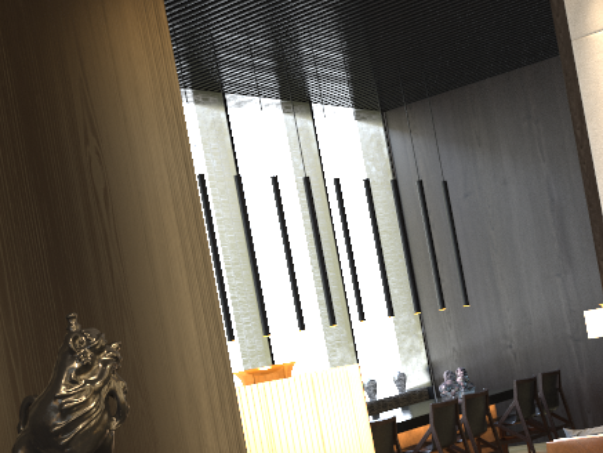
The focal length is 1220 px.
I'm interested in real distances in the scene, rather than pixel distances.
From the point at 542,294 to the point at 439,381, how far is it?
1566 millimetres

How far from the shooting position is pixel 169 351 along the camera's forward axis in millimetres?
2001

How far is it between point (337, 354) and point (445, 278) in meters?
1.76

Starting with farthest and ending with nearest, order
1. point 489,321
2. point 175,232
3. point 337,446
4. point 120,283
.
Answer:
1. point 489,321
2. point 337,446
3. point 175,232
4. point 120,283

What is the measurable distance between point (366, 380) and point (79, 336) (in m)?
11.7

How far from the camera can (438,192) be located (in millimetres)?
13836

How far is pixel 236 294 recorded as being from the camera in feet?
37.0

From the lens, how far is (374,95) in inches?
520

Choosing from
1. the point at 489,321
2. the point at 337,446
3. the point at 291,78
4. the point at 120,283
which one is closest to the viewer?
the point at 120,283

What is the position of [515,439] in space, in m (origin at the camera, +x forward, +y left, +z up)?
(11.13, -1.95, -1.94)

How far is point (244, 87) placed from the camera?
38.3 feet

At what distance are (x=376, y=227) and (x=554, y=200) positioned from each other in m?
2.80

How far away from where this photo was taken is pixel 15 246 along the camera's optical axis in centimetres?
177

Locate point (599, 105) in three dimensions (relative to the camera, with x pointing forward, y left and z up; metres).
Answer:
(9.73, -2.27, 0.90)

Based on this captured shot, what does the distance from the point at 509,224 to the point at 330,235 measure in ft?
6.60

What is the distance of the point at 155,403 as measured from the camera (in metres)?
1.94

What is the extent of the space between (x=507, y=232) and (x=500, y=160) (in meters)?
0.77

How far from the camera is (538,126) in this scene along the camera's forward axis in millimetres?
13196

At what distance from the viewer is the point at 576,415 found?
12955mm

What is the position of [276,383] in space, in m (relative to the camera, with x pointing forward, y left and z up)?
(2.25, 0.05, -0.29)

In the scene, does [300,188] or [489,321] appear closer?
[300,188]

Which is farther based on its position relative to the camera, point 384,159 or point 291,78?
point 384,159
